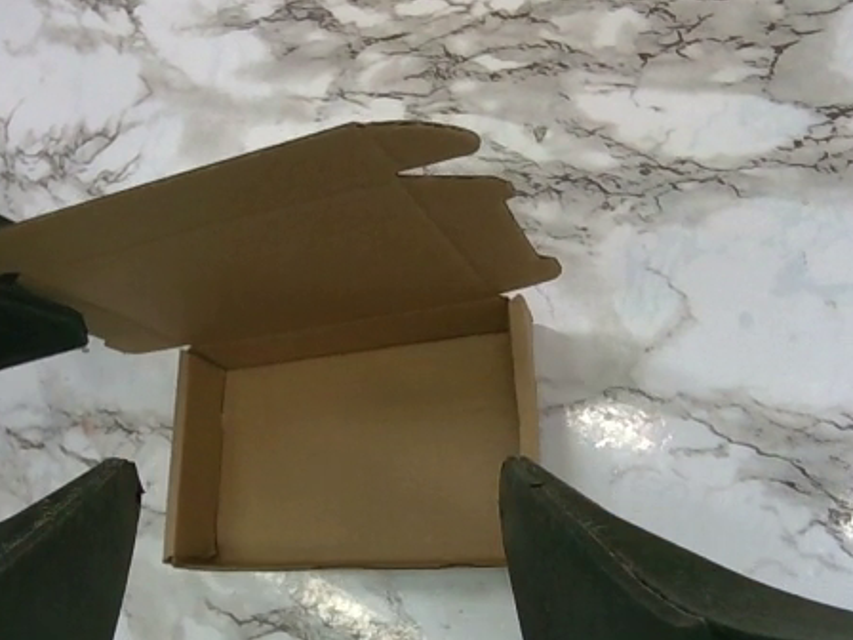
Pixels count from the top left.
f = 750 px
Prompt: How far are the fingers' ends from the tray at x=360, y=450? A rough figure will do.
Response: 5 inches

